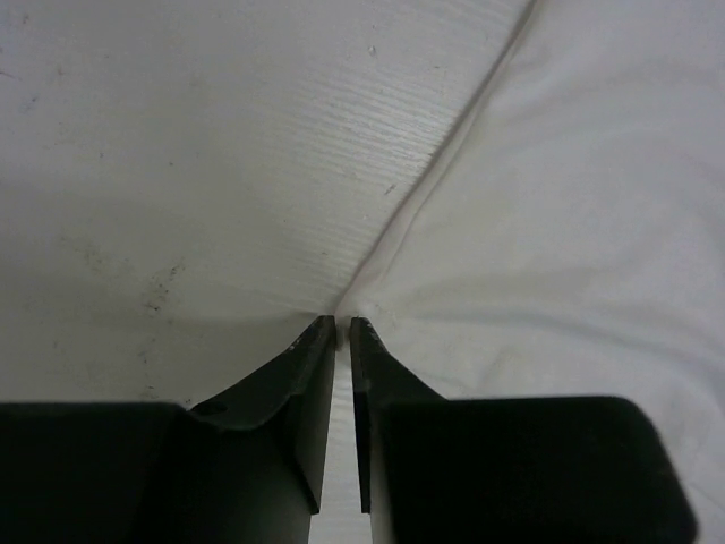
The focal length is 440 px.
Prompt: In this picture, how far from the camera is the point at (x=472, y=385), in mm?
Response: 179 mm

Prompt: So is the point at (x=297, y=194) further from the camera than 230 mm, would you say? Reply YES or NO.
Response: NO

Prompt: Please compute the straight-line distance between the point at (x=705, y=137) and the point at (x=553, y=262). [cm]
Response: 8.6 cm

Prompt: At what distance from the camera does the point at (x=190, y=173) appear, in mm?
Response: 138 mm

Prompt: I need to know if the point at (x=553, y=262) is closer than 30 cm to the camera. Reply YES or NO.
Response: YES

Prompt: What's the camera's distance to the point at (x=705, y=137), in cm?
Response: 18.3 cm

